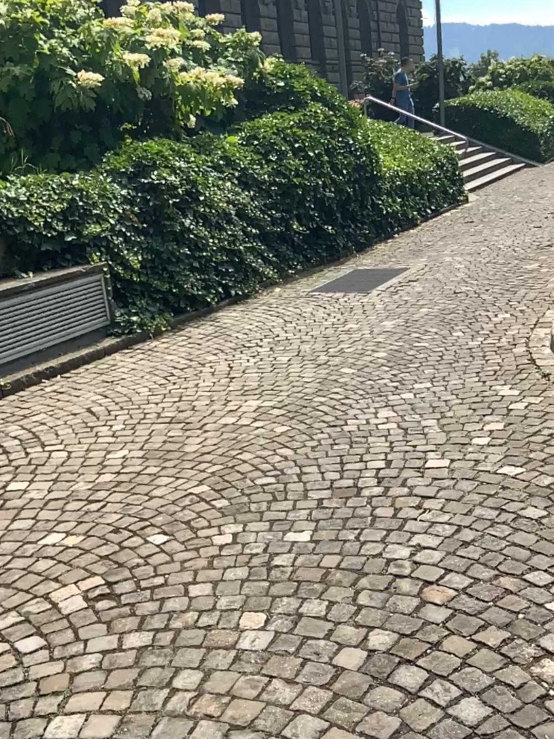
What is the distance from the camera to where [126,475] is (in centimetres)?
418

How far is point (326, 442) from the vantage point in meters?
4.27

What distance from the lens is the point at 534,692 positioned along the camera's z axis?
223 centimetres

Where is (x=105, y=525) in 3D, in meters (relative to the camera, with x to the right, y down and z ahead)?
(-0.69, 0.63, 3.58)

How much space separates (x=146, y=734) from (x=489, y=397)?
2913 millimetres

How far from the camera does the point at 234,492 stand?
378 centimetres

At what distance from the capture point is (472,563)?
2.93 metres

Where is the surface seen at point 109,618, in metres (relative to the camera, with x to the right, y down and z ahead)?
(-0.54, 0.80, 2.84)

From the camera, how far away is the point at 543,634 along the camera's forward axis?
97.5 inches

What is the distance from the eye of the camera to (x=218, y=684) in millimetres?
2419

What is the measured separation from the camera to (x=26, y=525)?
366 cm

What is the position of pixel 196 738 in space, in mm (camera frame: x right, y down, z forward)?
(-202, 932, 2201)

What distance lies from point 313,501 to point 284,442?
81 cm

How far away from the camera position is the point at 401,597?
2.77 metres
